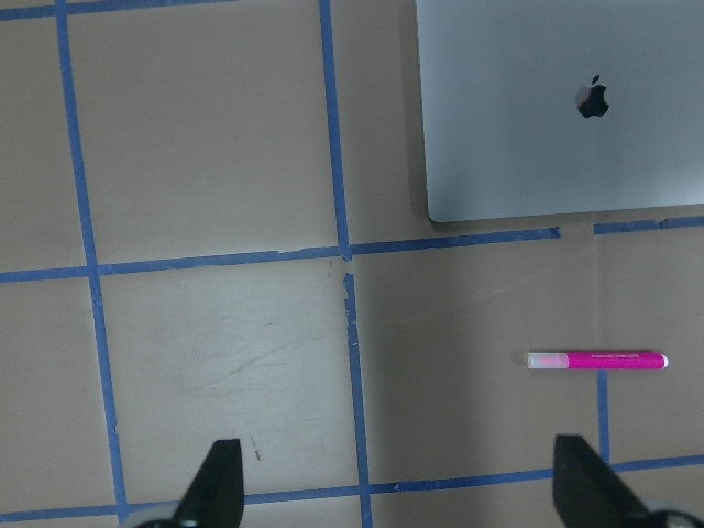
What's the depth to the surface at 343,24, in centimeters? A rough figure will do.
Its depth is about 47 cm.
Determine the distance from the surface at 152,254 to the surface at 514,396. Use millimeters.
~375 mm
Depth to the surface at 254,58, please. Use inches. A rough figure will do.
About 18 in from the camera.
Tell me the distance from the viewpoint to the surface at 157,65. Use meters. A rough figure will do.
It's roughly 0.47 m from the lens.
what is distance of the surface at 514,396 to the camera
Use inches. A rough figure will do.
20 in or so.
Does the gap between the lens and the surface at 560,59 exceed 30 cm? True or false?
true
